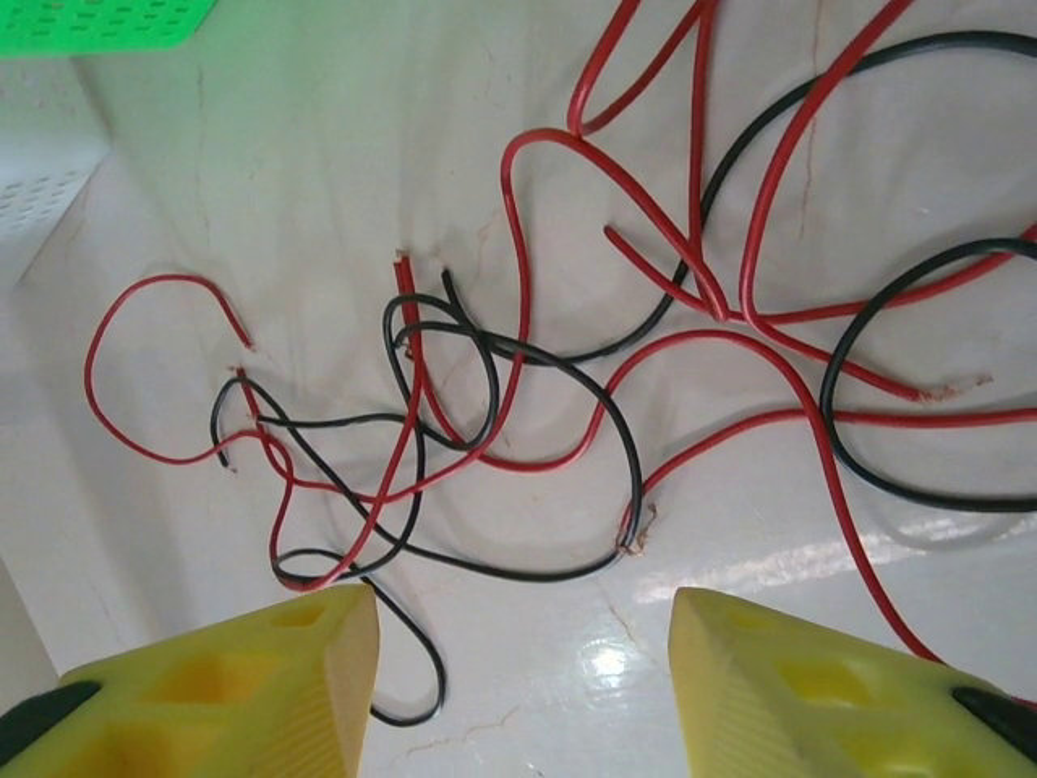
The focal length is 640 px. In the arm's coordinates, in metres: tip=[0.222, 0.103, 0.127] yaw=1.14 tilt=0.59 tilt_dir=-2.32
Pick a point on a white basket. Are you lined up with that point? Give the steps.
White basket: pixel (52, 133)
Where the gripper would land: (735, 408)
Error right in the picture ≈ -0.313 m
Error up in the picture ≈ 0.089 m
Picture right, in the arm's axes = (cos(yaw), sin(yaw)) = (cos(1.14), sin(1.14)) = (0.418, 0.909)
Picture up, in the arm's axes = (-sin(yaw), cos(yaw)) = (-0.909, 0.418)
Move = error right × picture right + error up × picture up = -0.313 × (0.418, 0.909) + 0.089 × (-0.909, 0.418) = (-0.212, -0.247) m
New position = tip + move = (0.222, 0.103) + (-0.212, -0.247) = (0.010, -0.144) m
Length of the move = √((-0.212)² + (-0.247)²) = 0.326 m
Lined up (within 0.02 m)? 0.326 ≥ 0.02, so no
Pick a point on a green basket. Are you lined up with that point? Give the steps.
Green basket: pixel (34, 25)
Where the gripper would land: (735, 408)
Error right in the picture ≈ -0.216 m
Error up in the picture ≈ 0.114 m
Picture right, in the arm's axes = (cos(yaw), sin(yaw)) = (cos(1.14), sin(1.14)) = (0.418, 0.909)
Picture up, in the arm's axes = (-sin(yaw), cos(yaw)) = (-0.909, 0.418)
Move = error right × picture right + error up × picture up = -0.216 × (0.418, 0.909) + 0.114 × (-0.909, 0.418) = (-0.194, -0.149) m
New position = tip + move = (0.222, 0.103) + (-0.194, -0.149) = (0.028, -0.046) m
Length of the move = √((-0.194)² + (-0.149)²) = 0.245 m
Lined up (within 0.02 m)? 0.245 ≥ 0.02, so no
